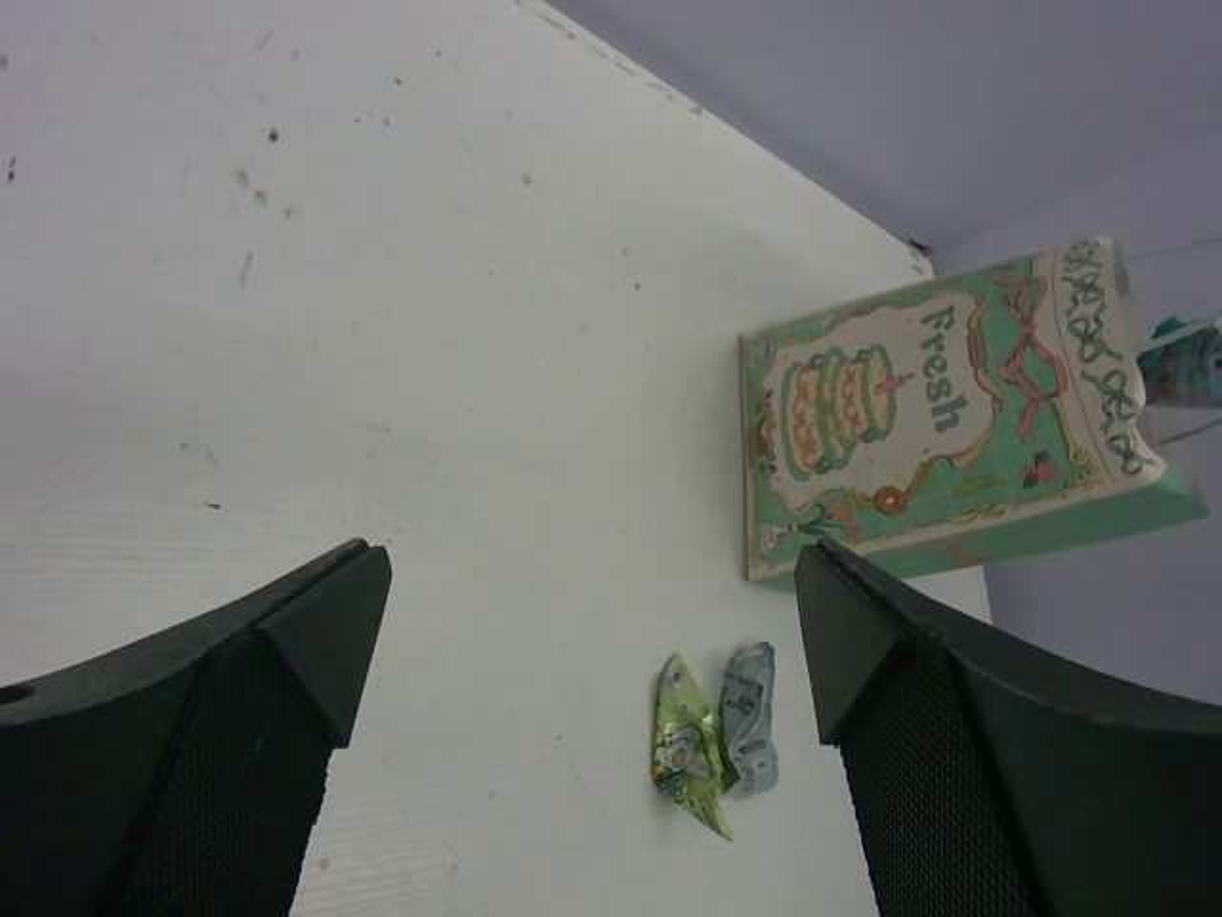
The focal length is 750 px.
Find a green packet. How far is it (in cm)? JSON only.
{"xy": [690, 768], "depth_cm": 43.6}
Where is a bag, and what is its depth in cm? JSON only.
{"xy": [940, 425], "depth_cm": 45.2}
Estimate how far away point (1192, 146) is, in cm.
80.3
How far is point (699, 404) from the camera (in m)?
0.552
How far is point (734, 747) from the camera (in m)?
0.464
